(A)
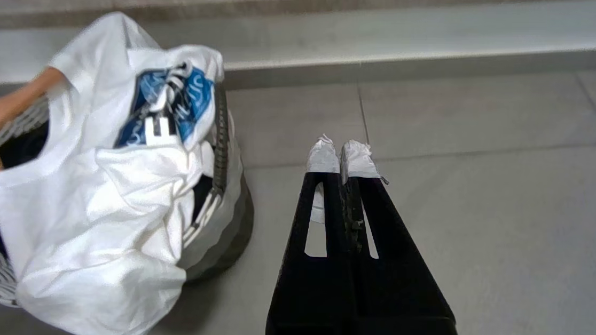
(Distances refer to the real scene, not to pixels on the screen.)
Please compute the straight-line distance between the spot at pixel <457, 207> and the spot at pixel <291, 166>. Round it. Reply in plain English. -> I get 15 inches.
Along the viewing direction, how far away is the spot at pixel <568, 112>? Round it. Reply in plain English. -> Its depth is about 33 inches.
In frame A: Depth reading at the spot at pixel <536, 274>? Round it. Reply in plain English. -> The depth is 27 inches.
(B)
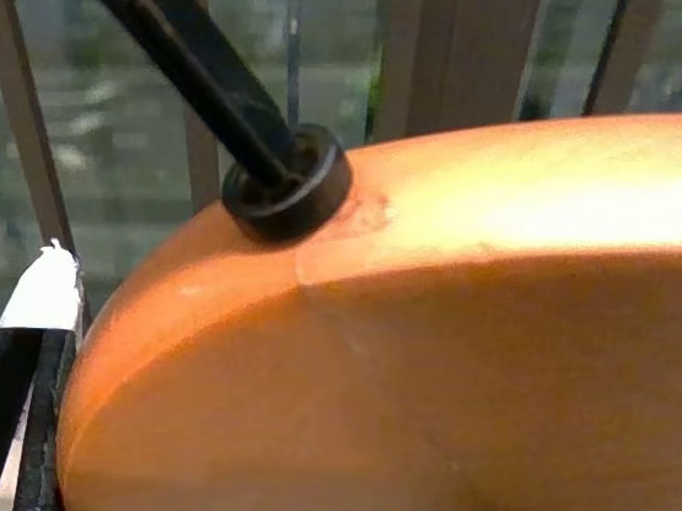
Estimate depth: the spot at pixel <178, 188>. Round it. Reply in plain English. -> That's 25 inches.
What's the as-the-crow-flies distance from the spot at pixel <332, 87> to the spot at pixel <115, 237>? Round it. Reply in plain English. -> Approximately 9 inches.
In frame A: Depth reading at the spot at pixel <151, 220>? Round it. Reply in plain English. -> Close to 15 inches.
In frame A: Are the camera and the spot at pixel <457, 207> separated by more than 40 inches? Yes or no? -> No
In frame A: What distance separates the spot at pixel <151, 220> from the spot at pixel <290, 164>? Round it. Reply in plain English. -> Close to 19 inches.
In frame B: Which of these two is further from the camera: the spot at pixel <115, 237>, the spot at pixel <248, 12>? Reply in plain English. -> Probably the spot at pixel <115, 237>.
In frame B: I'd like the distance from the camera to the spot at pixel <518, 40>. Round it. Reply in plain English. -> That's 21 inches.
